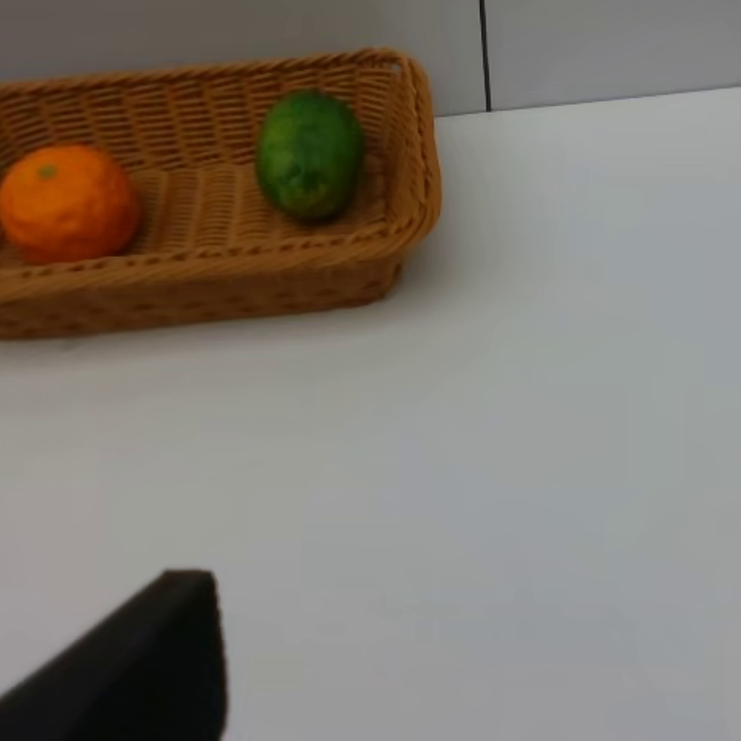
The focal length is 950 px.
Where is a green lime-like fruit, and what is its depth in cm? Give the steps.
Pixel: (309, 154)
Endpoints: (311, 91), (311, 224)
Span in pixels = 224 − 91 = 133 px
True span ≈ 6.9 cm
Depth = focal length × true span / span in pixels = 950 × 6.9 / 133 = 49.3 cm
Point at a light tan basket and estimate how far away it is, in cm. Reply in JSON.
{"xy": [205, 290], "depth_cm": 47.3}
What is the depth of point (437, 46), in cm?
58.0
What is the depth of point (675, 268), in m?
0.509
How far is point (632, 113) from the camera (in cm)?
61.0
